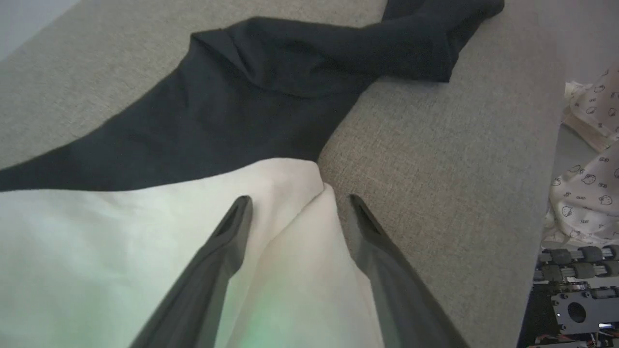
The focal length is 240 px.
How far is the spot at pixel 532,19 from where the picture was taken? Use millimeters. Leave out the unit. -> 209
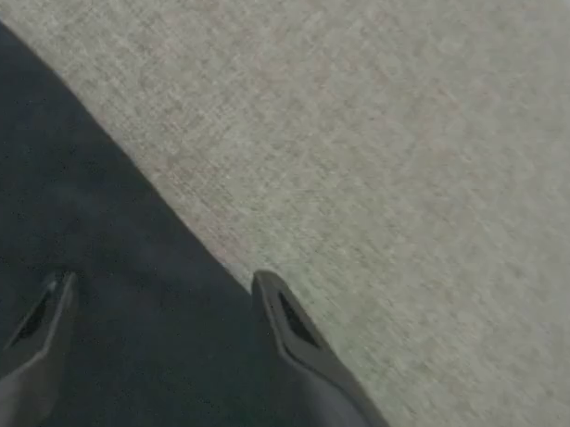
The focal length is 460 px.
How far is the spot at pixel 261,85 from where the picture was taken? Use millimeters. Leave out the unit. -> 126
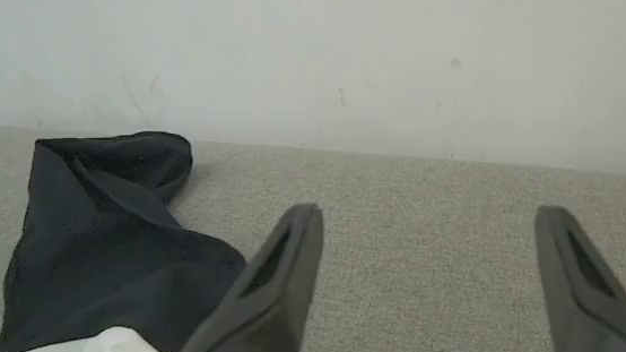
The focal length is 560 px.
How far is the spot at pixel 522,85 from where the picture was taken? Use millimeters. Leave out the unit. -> 510
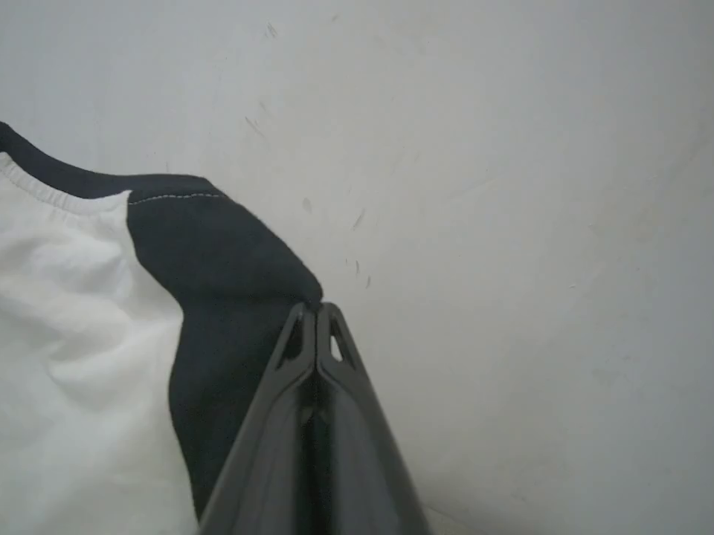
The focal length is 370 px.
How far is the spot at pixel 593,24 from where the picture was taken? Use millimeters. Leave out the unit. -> 279
